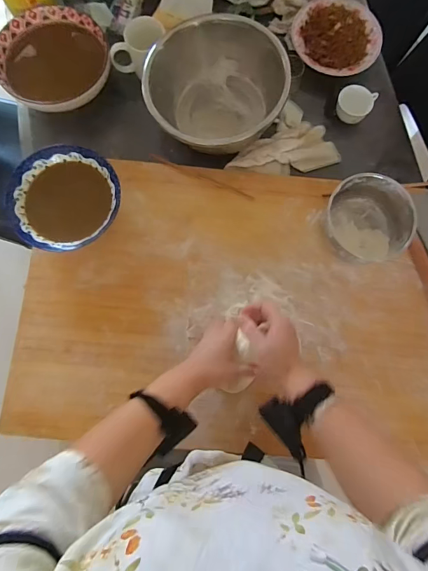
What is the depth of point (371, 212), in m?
0.595
